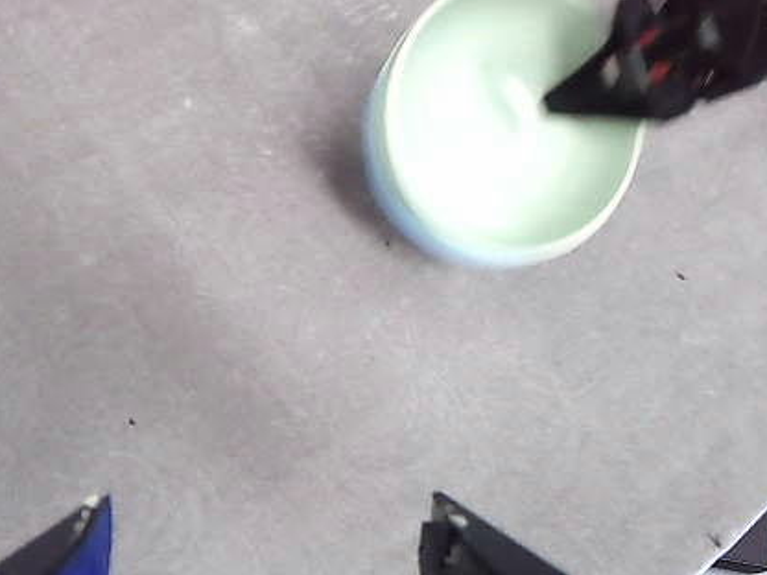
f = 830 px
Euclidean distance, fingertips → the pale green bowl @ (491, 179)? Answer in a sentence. I estimate 0.381m.
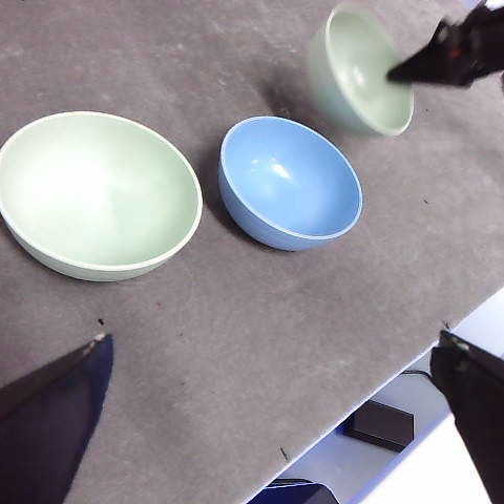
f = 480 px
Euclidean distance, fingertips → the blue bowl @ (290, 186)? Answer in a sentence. I estimate 0.355m.
